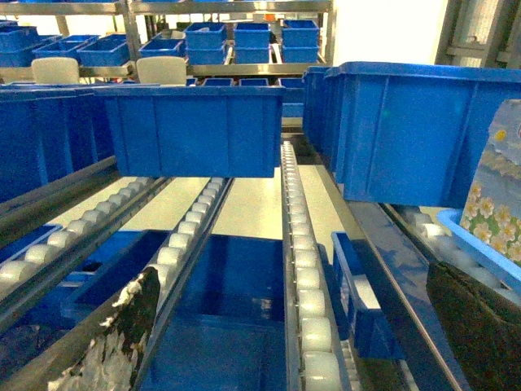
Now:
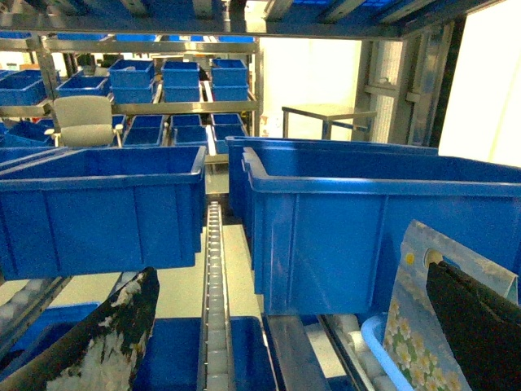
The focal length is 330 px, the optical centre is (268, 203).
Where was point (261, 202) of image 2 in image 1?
[351, 88]
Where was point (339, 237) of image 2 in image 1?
[423, 125]
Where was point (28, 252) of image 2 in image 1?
[138, 152]
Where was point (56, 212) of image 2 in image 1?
[162, 117]
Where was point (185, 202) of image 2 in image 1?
[270, 114]
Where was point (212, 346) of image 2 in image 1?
[295, 223]
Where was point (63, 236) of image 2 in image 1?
[165, 140]
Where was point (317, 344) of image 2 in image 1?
hidden
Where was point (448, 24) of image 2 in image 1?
out of view
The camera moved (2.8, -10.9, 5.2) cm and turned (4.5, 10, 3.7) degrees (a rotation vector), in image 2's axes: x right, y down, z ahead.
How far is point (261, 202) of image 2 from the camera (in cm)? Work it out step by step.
Same point in image 1: (351, 88)
Lens distortion: small
With the camera's turn undone = (351, 88) rotated by (-4.5, -10, -3.7) degrees = (284, 116)
Shift in y = 116 − 202 = -86 px
Pixels from centre = 116 − 203 = -87 px
Depth = (focal length × move down − pixels from centre × move ahead) / shift = (330 × (-10.9) − (-87) × 5.2) / (-86) = (-3597 − (-452.4)) / (-86) = -3144.6 / (-86) = 36.6 cm
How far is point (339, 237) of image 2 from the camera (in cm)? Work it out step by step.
Same point in image 1: (423, 125)
Lens distortion: small
With the camera's turn undone = (423, 125) rotated by (-4.5, -10, -3.7) degrees = (352, 149)
Shift in y = 149 − 237 = -88 px
Pixels from centre = 149 − 203 = -54 px
Depth = (focal length × move down − pixels from centre × move ahead) / shift = (330 × (-10.9) − (-54) × 5.2) / (-88) = (-3597 − (-280.8)) / (-88) = -3316.2 / (-88) = 37.7 cm
